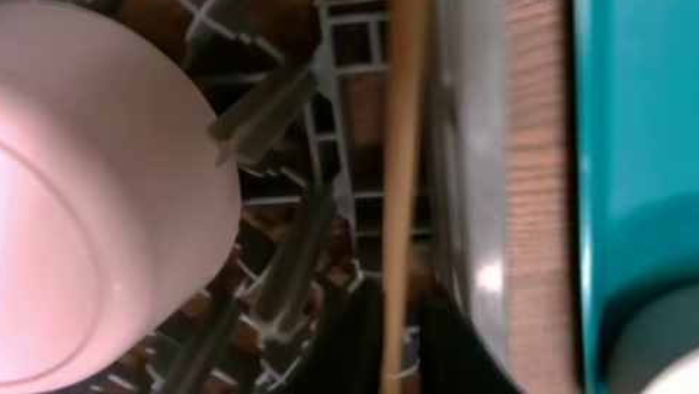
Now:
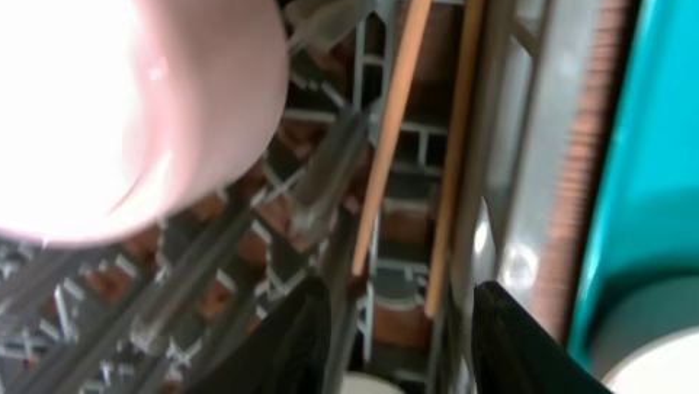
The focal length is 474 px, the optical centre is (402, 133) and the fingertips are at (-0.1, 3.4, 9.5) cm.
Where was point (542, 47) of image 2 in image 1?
[459, 115]
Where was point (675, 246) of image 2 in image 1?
[668, 258]
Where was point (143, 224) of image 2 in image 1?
[113, 361]
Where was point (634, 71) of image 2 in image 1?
[584, 100]
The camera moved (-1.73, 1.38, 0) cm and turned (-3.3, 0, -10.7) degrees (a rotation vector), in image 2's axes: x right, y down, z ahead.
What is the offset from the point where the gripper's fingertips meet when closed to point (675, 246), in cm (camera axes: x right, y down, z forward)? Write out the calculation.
Same point in image 1: (668, 258)
Lens distortion: small
Corrected for the turn = (668, 258) rotated by (3.3, 0, 10.7) degrees = (639, 276)
Parallax in x = 639 - 675 = -36 px
Pixels from centre = 639 - 402 = 237 px
Depth = (focal length · move right - pixels from centre · move ahead) / parallax = (474 · (-1.73) - 237 · 0) / (-36) = (-820.02 - 0) / (-36) = -820.02 / (-36) = 22.8 cm
Right of the camera = (x - centre x) · depth / focal length = (675 - 402) · 22.8 / 474 = 13.1 cm
Down from the camera = (y - centre y) · depth / focal length = (246 - 133) · 22.8 / 474 = 5.4 cm
From the fingertips = (right, down, depth) - fingertips = (13.1, 5.4, 22.8) - (-0.1, 3.4, 9.5) = (13.2, 2.0, 13.3) cm
Is that point where the fingertips would close? no
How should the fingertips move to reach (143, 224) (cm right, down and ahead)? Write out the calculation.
Same point in image 1: (113, 361)
Lens distortion: small
Corrected for the turn = (113, 361) rotated by (3.3, 0, 10.7) degrees = (85, 273)
Parallax in x = 85 - 143 = -58 px
Pixels from centre = 85 - 402 = -317 px
Depth = (focal length · move right - pixels from centre · move ahead) / parallax = (474 · (-1.73) - (-317) · 0) / (-58) = (-820.02 - 0) / (-58) = -820.02 / (-58) = 14.1 cm
Right of the camera = (x - centre x) · depth / focal length = (143 - 402) · 14.1 / 474 = -7.7 cm
Down from the camera = (y - centre y) · depth / focal length = (224 - 133) · 14.1 / 474 = 2.7 cm
From the fingertips = (right, down, depth) - fingertips = (-7.7, 2.7, 14.1) - (-0.1, 3.4, 9.5) = (-7.6, -0.7, 4.6) cm
Is that point where the fingertips would close? no
